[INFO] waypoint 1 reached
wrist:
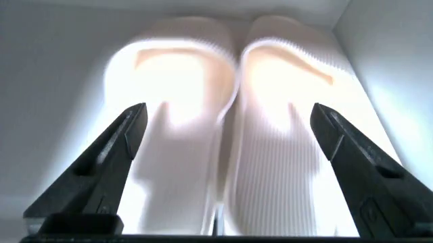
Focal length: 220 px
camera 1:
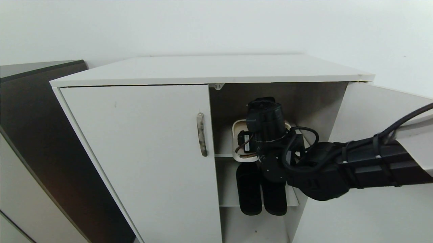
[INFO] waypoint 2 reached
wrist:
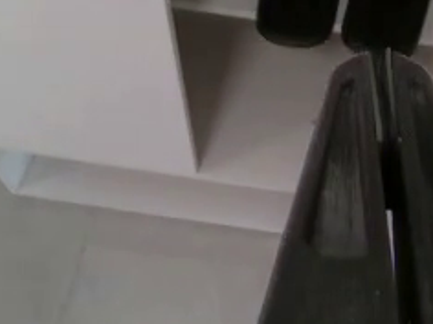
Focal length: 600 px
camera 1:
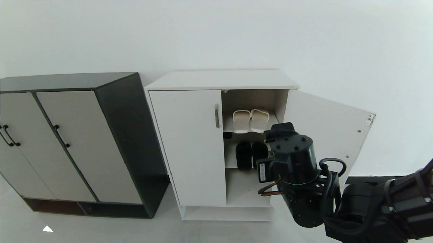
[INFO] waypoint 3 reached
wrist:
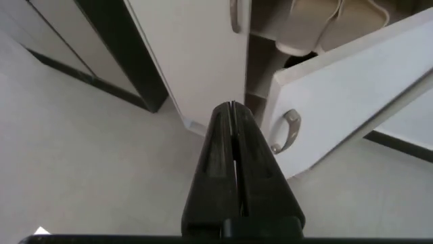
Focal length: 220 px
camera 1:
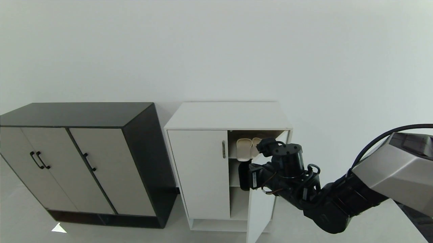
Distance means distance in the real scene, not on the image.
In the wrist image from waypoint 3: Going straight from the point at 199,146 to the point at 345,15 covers 69.1 cm.
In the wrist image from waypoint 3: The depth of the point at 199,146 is 95.2 cm.
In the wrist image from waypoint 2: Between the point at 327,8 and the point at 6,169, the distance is 50.9 cm.
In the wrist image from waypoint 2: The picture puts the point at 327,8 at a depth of 58.6 cm.
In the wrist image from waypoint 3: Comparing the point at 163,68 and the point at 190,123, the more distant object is the point at 190,123.
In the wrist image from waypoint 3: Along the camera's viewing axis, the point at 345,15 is 43.3 cm out.
